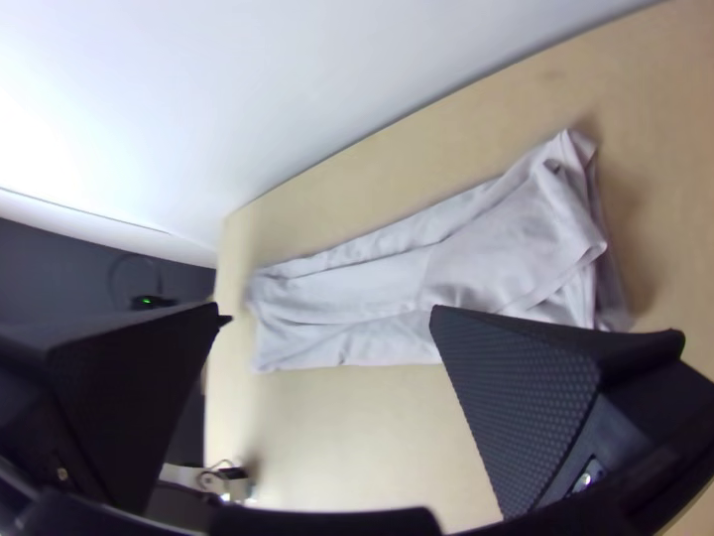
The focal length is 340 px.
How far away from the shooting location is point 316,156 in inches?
24.54

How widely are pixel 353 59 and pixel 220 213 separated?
2.303 feet

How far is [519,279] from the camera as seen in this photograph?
31.4 centimetres

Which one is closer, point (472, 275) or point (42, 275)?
point (472, 275)

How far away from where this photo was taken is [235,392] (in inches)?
28.22

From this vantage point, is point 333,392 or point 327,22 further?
point 333,392

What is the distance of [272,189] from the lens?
0.765 m

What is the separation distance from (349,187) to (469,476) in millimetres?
444

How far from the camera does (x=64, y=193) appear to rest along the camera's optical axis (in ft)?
2.534

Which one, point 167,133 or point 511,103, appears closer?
point 511,103

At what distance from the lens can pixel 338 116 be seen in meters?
0.504

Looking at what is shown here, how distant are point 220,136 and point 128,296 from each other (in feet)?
4.874

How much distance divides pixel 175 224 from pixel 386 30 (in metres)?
1.012

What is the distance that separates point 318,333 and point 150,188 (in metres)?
0.618

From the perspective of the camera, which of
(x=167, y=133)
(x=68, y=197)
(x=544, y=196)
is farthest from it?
(x=68, y=197)

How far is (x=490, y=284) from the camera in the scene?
33.8cm

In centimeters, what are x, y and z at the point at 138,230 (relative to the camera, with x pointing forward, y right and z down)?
(116.9, -88.0, -13.0)

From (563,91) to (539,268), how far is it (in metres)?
0.191

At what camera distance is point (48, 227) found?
1191mm

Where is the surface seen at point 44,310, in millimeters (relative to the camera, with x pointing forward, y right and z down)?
(1241, -1651, 299)

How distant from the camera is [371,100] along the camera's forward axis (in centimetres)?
46.6

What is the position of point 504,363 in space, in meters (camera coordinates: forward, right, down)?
(0.073, 0.035, 0.023)

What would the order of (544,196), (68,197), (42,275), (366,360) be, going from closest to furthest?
1. (544,196)
2. (366,360)
3. (68,197)
4. (42,275)
